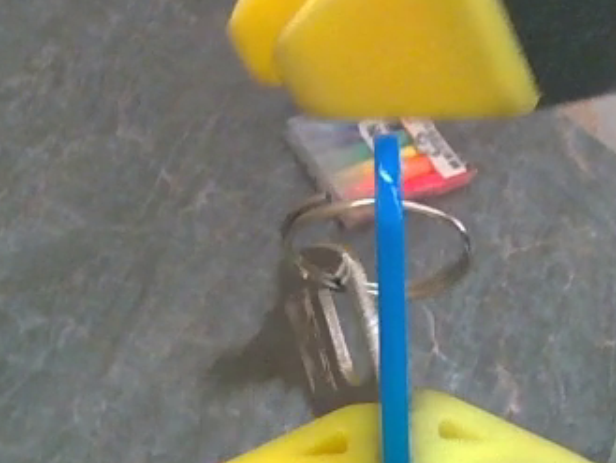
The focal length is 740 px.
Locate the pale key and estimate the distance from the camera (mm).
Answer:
(326, 340), 483 mm

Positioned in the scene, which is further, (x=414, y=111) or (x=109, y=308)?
(x=109, y=308)

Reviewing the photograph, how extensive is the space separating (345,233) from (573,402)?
0.202 metres

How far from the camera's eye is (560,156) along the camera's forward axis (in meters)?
0.674

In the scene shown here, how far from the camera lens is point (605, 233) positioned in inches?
24.91

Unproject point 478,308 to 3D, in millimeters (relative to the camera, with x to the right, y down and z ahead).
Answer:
(126, 56, 538)

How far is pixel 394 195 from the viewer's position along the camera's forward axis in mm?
69

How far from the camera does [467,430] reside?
82 millimetres

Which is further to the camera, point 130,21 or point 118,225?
point 130,21

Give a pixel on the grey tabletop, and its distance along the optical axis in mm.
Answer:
[14,87], 517 mm

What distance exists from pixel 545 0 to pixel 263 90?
0.504 meters

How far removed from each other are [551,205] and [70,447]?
425 millimetres

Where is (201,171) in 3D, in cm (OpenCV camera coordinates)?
(-7.4, -4.3, 52.9)

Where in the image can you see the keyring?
[326, 267]

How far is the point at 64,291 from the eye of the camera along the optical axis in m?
0.448

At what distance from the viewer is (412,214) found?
0.569m

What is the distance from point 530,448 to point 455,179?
1.717ft

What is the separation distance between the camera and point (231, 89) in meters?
0.584

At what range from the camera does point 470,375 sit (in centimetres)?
50.2

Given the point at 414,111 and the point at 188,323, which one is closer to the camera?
the point at 414,111
